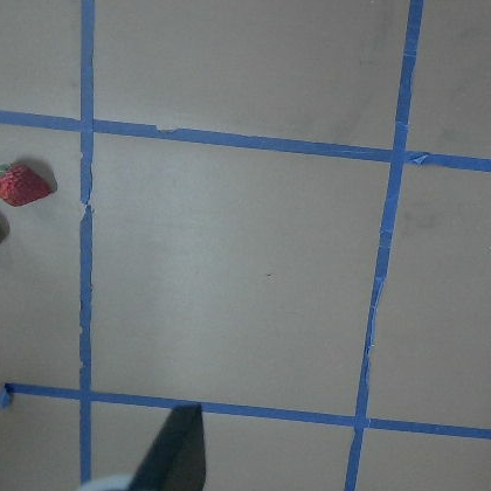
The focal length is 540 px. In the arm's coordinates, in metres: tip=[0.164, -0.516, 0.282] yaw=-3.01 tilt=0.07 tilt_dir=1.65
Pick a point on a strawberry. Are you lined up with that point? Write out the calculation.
Strawberry: pixel (16, 185)
Where the gripper would land: (343, 230)
Gap right in the image ≈ -0.244 m
Gap up in the image ≈ 0.046 m
Image right, in the arm's axes = (cos(yaw), sin(yaw)) = (cos(-3.01), sin(-3.01)) = (-0.991, -0.131)
Image up, in the arm's axes = (-sin(yaw), cos(yaw)) = (0.131, -0.991)
Move = gap right × image right + gap up × image up = -0.244 × (-0.991, -0.131) + 0.046 × (0.131, -0.991) = (0.248, -0.014) m
Target = tip + move = (0.164, -0.516) + (0.248, -0.014) = (0.412, -0.530) m
Length of the move = √(0.248² + (-0.014)²) = 0.248 m
Lined up (within 0.02 m)? 0.248 ≥ 0.02, so no
